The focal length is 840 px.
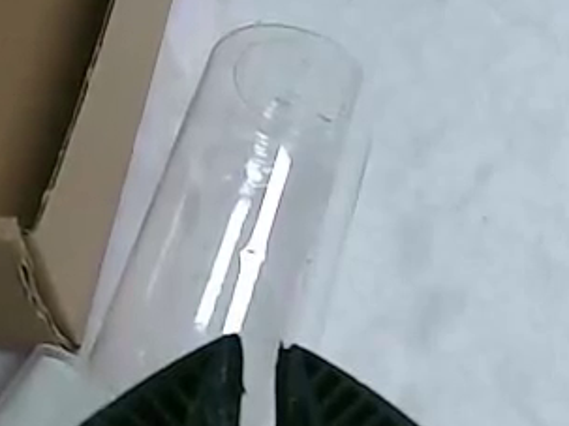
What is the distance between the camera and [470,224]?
0.202 metres

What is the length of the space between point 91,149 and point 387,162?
74mm

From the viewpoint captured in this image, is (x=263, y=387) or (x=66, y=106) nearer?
(x=263, y=387)

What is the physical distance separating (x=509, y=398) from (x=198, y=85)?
11.0 centimetres

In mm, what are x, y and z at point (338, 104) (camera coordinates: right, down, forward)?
(14, -28, 217)

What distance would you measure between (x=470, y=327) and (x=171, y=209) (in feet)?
0.244

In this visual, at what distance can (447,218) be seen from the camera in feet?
0.665

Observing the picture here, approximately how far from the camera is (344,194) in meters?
0.205

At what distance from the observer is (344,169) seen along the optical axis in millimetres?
208

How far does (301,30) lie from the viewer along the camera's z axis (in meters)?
0.232

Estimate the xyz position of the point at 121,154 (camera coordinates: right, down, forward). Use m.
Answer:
(-0.038, -0.013, 0.199)

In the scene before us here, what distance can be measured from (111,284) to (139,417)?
81 millimetres

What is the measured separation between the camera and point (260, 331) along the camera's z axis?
18.5cm

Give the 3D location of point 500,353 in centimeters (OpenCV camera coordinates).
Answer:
(4.8, 3.1, 18.5)

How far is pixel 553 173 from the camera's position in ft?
0.688

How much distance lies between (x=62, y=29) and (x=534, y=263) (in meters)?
0.136

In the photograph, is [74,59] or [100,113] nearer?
[100,113]

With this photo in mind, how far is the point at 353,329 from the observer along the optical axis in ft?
0.615

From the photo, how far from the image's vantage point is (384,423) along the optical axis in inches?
4.43

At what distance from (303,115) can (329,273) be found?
0.044m
